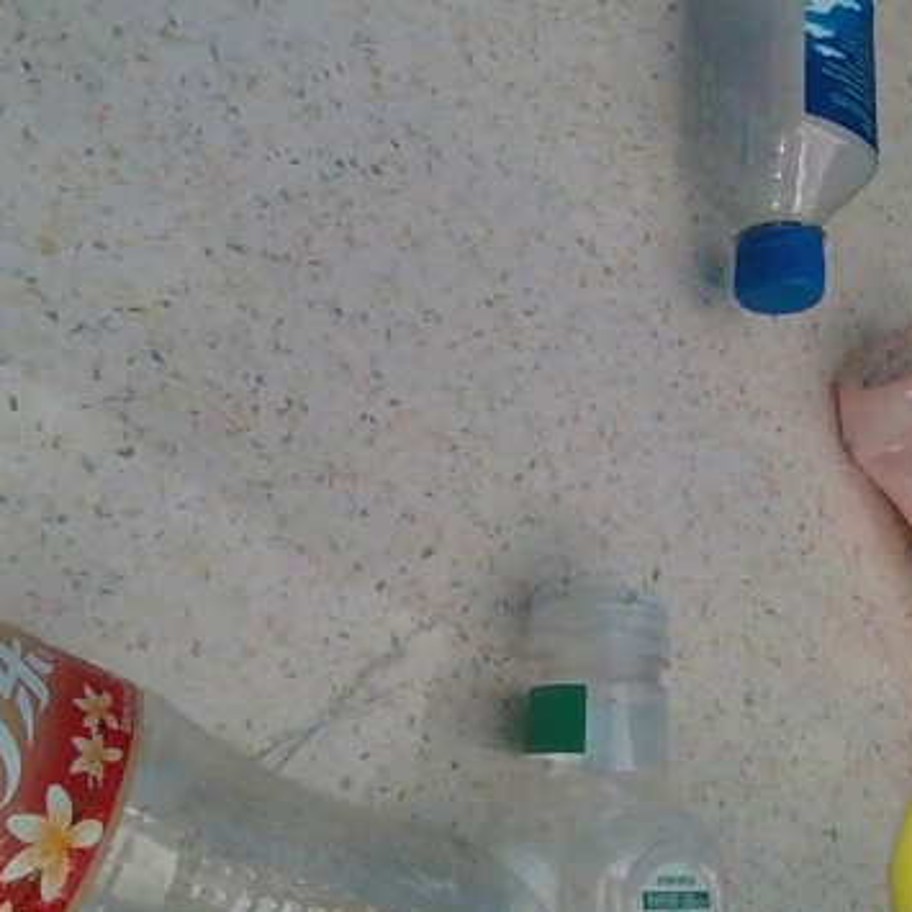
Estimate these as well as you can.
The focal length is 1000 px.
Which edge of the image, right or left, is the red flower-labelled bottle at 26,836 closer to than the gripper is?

left

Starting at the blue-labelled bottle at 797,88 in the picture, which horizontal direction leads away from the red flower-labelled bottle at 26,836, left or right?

right

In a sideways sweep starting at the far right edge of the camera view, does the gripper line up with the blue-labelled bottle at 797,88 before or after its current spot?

before

